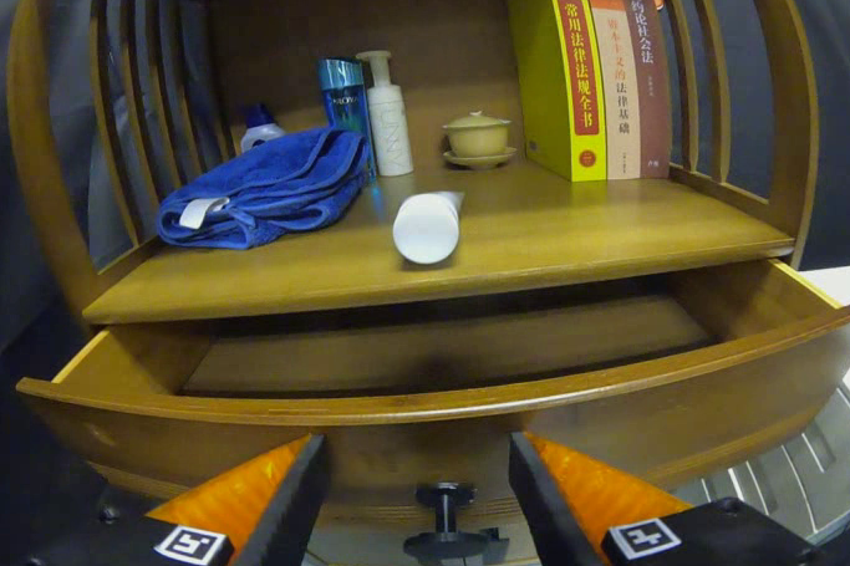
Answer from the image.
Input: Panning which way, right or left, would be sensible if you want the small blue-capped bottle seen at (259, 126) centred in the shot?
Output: left
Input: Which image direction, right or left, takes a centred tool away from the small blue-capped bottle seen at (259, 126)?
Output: right
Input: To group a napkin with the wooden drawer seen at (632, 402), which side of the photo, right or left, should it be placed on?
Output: right
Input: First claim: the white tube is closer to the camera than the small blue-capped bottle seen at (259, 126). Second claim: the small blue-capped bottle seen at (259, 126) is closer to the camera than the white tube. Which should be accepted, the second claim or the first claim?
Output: the first claim
